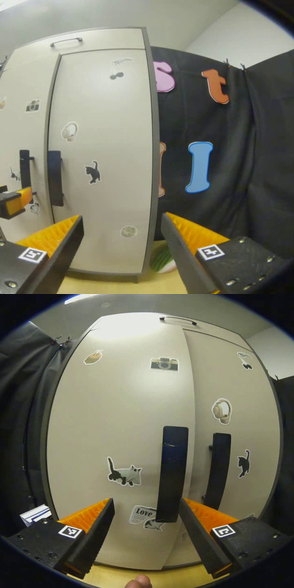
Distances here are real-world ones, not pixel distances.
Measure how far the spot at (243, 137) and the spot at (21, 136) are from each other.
approximately 982 mm
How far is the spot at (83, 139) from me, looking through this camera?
approximately 317 mm
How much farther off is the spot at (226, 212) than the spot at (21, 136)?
approximately 503 mm
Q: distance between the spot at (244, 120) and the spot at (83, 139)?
approximately 874 mm
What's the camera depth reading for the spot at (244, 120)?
approximately 756 mm
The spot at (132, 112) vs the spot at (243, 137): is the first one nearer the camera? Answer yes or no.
yes
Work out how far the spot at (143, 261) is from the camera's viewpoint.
approximately 321 mm
